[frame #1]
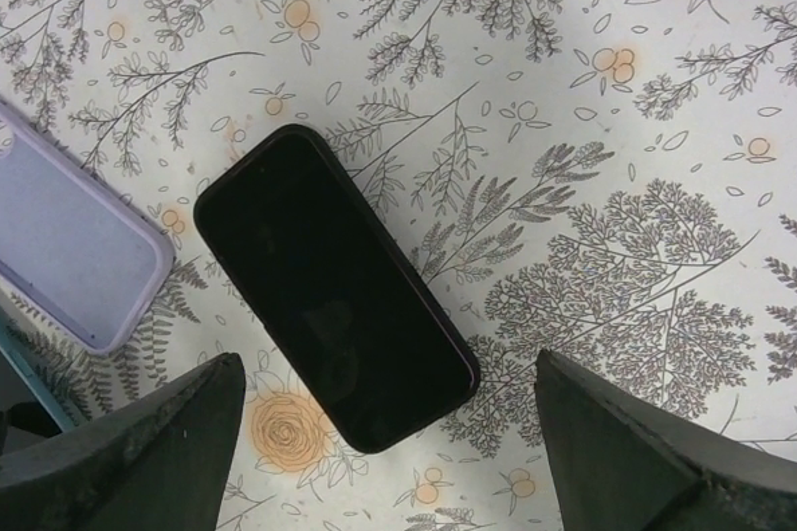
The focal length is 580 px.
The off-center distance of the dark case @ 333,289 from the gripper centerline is 2.6 centimeters left.
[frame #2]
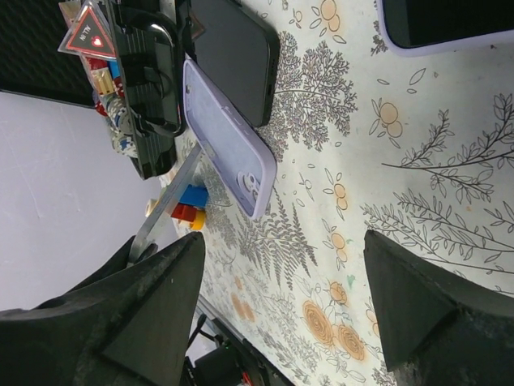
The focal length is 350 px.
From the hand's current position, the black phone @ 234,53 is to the left.
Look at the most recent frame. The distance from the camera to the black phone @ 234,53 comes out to 24.5 centimeters.
